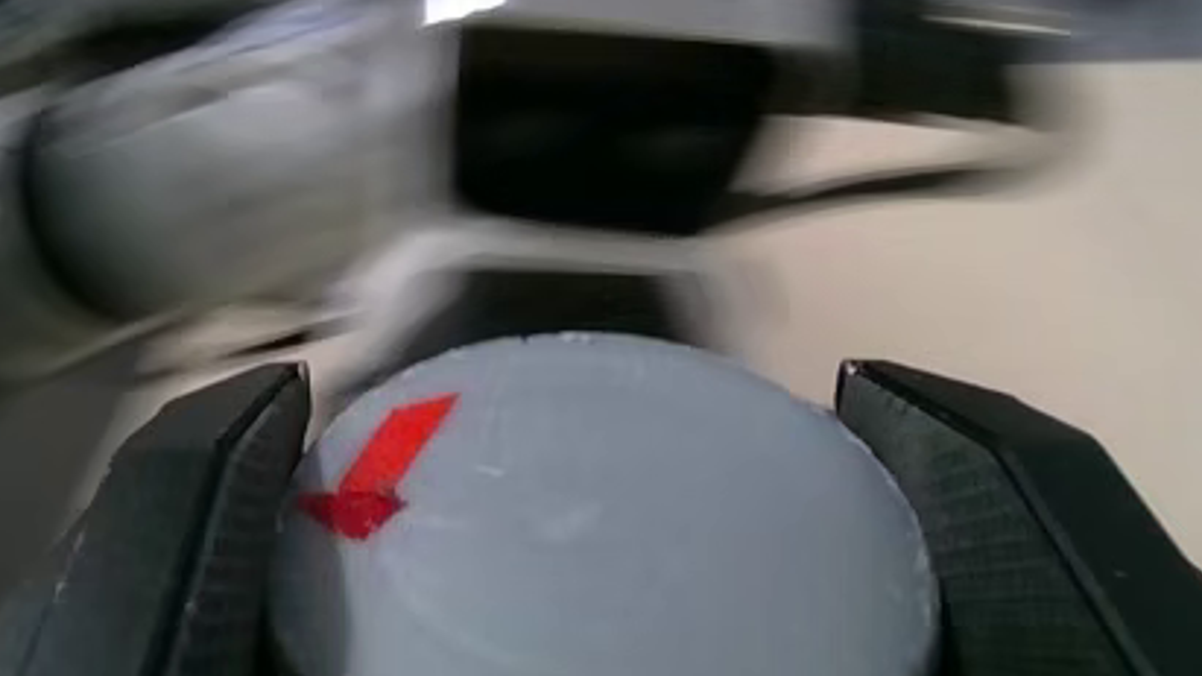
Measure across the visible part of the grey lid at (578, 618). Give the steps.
Physical size: about 4.3 cm
Edge pixels: (276, 584), (927, 659)
Apparent size = sqrt((927 - 276)^2 + (659 - 584)^2) = 655 px
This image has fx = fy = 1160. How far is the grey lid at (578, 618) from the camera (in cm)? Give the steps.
Depth = focal length * physical size / apparent size = 1160 * 4.3 / 655 = 7.6 cm
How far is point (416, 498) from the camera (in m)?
0.081
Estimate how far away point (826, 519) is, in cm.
8.0
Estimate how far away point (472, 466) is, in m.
0.084
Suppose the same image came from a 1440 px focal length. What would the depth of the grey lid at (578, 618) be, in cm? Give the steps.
Depth = focal length * physical size / apparent size = 1440 * 4.3 / 655 = 9.5 cm
